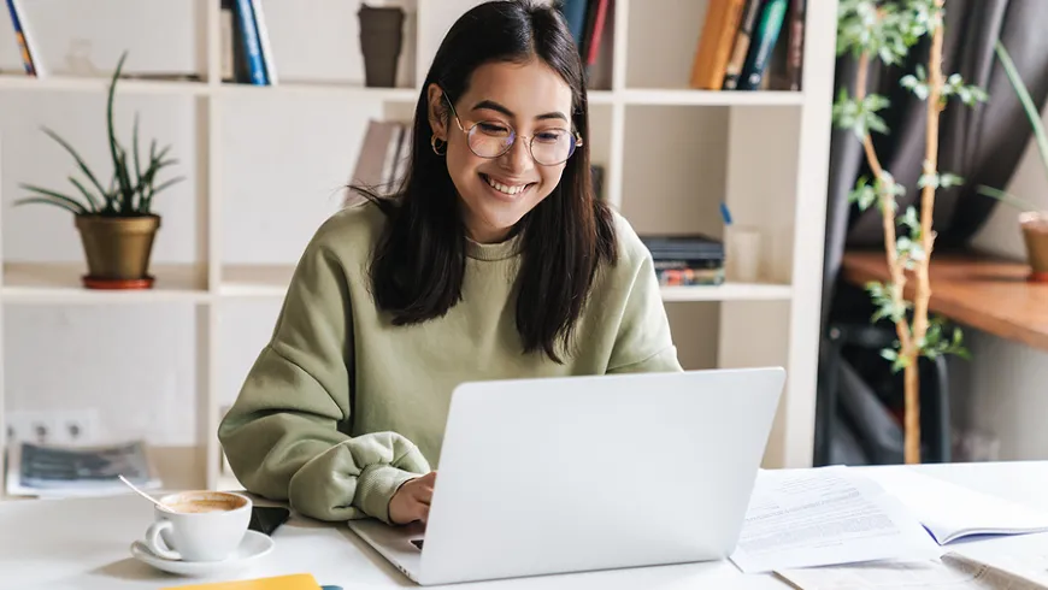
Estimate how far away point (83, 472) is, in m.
2.63
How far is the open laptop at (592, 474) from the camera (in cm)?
117.1
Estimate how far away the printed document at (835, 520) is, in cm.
137.4
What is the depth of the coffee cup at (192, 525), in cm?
118.6
